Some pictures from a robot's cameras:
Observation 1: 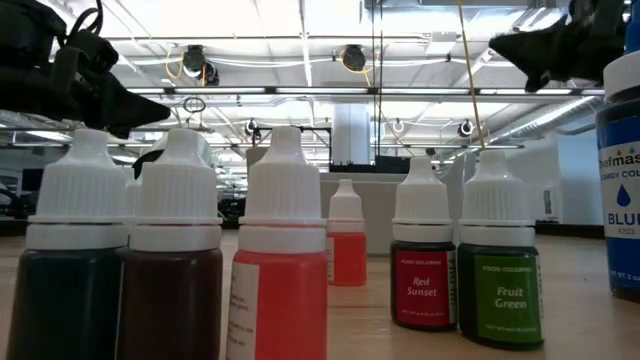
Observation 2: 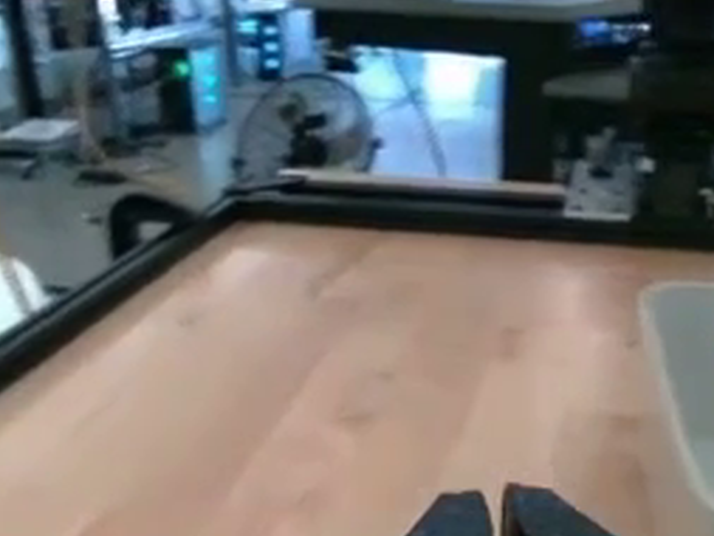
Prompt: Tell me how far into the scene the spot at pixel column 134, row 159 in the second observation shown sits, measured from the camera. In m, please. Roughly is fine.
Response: 4.1 m

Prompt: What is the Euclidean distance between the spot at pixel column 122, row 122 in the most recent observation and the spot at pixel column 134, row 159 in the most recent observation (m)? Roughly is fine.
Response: 0.4 m

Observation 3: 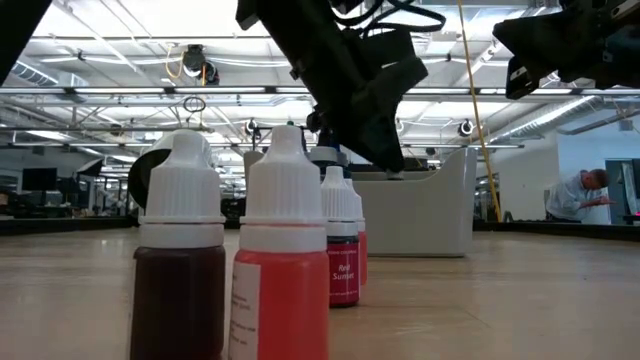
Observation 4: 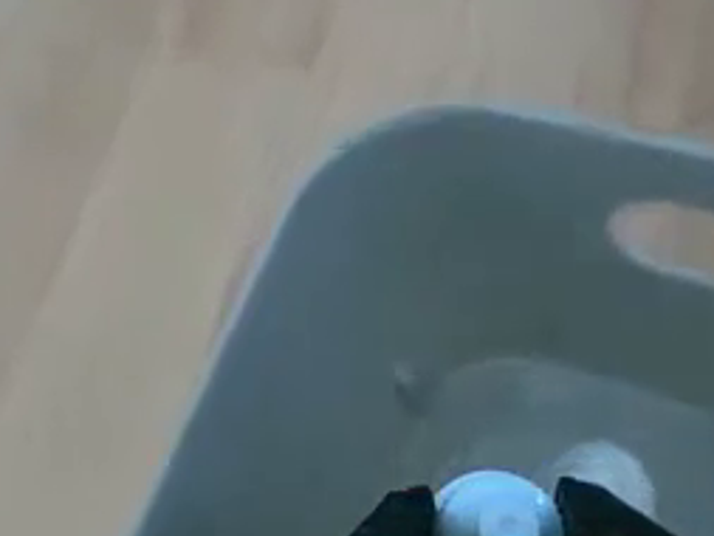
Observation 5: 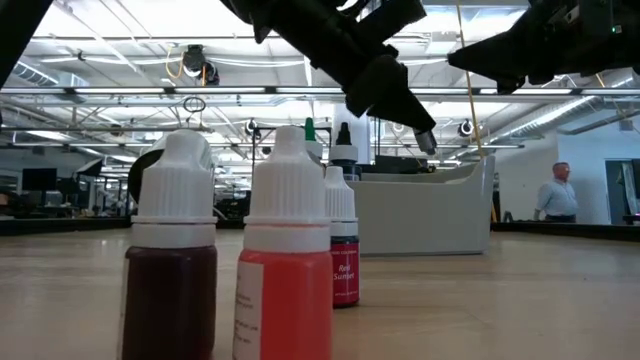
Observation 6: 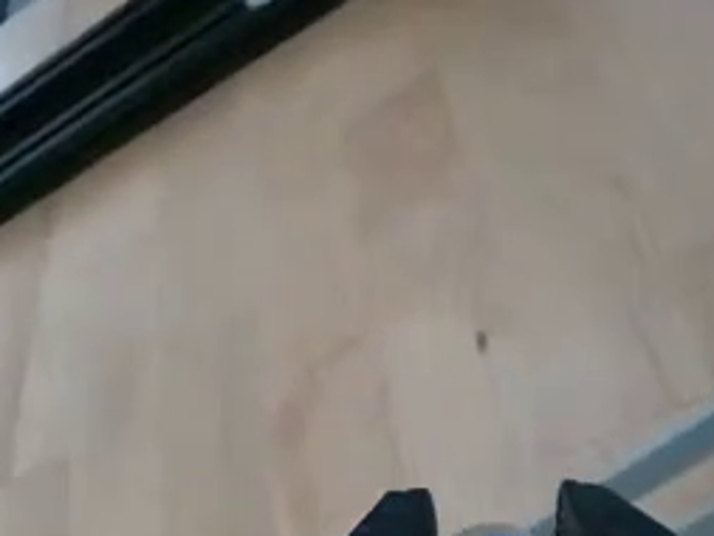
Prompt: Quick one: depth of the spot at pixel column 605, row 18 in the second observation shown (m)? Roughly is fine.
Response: 1.1 m

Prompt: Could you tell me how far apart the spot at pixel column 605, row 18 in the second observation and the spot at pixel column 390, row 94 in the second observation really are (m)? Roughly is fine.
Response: 2.6 m

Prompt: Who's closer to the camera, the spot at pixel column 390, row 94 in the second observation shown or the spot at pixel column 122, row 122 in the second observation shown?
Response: the spot at pixel column 390, row 94 in the second observation shown

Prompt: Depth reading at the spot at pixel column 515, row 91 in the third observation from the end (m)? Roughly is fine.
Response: 0.2 m

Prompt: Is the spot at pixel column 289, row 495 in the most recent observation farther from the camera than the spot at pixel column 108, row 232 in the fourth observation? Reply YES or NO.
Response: YES

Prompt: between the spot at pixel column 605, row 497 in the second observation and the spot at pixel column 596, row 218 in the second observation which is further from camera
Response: the spot at pixel column 596, row 218 in the second observation

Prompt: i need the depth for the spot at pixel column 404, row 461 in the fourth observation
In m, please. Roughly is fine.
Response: 0.2 m

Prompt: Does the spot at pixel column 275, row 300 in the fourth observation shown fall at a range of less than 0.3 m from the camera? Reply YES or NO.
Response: YES

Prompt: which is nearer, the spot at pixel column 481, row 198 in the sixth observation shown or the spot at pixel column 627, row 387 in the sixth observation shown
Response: the spot at pixel column 627, row 387 in the sixth observation shown

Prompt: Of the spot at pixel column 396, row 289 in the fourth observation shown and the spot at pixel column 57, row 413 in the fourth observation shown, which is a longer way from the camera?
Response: the spot at pixel column 57, row 413 in the fourth observation shown

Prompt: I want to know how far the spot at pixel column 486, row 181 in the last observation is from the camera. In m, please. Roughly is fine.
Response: 0.3 m

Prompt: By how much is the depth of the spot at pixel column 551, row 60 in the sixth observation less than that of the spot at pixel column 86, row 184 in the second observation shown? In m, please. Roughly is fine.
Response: 3.5 m

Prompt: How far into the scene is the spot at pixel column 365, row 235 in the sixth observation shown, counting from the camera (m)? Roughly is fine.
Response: 0.3 m

